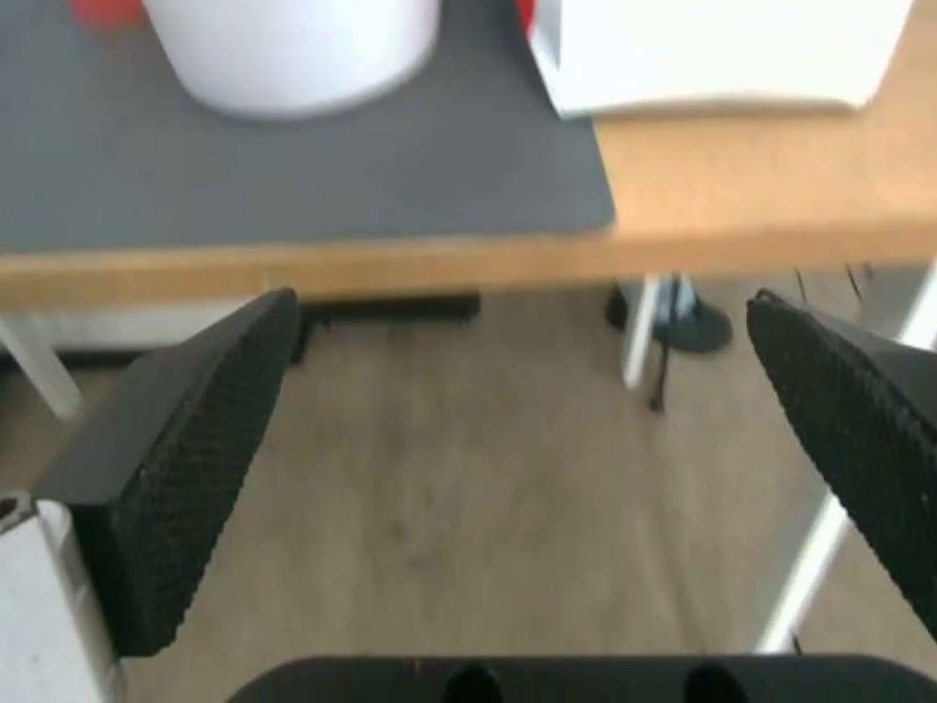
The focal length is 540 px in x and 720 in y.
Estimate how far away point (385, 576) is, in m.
0.999
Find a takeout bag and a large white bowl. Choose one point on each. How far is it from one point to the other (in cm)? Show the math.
Takeout bag: pixel (721, 3), depth ≈ 30.6 cm
Large white bowl: pixel (274, 3), depth ≈ 29.5 cm
Difference across the image ≈ 25.1 cm
Depth difference = 30.6 - 29.5 = 1.1 cm
Total distance = √(difference across the image² + depth difference²) = √(25.1² + 1.1²) = 25.1 cm
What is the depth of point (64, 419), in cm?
123.7
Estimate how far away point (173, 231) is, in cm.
27.7
